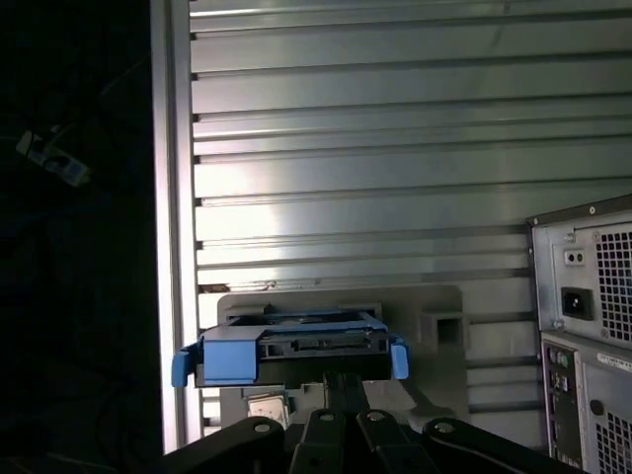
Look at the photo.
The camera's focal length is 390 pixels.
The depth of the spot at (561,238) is 0.327 m.
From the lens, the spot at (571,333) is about 0.317 m away.
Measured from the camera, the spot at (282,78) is 0.365 m away.
